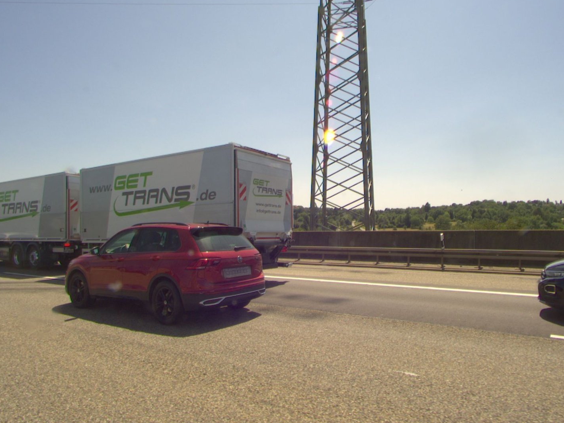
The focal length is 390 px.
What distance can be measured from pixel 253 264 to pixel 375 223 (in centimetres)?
4224

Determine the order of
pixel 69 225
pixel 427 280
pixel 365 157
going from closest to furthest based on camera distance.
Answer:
pixel 427 280, pixel 69 225, pixel 365 157

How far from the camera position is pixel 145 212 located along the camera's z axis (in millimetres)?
12483

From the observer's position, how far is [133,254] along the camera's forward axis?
7053 millimetres

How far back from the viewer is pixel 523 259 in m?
12.6

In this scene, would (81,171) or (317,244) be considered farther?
(317,244)

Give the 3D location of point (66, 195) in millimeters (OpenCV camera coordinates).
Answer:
(-7971, -552, 15193)

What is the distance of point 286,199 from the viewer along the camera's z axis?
12.1 meters

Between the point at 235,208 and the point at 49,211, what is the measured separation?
942 centimetres

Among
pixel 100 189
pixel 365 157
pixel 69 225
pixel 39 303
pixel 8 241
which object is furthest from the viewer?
pixel 365 157

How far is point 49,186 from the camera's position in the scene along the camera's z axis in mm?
15818

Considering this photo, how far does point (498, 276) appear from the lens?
12.3 meters

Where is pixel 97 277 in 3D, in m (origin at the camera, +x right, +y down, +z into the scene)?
(-3.46, 1.20, 7.61)

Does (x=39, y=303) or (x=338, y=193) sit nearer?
(x=39, y=303)

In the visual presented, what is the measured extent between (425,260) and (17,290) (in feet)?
45.3

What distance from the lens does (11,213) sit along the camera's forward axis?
1771cm

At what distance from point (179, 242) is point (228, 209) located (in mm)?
4025

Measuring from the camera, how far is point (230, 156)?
406 inches

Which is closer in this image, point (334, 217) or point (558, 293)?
point (558, 293)

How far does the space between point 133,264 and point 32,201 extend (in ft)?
40.1

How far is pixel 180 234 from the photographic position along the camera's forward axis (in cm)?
660

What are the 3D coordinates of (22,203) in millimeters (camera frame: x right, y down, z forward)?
(-10716, -274, 17114)

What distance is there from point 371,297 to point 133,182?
8.25 meters
